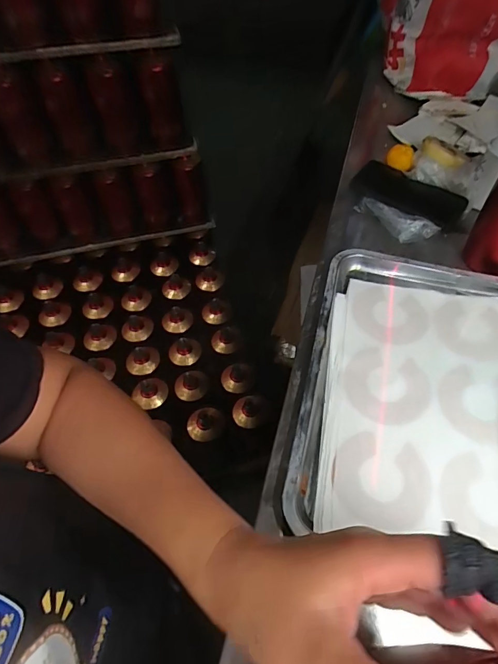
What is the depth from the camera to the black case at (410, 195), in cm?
61.1
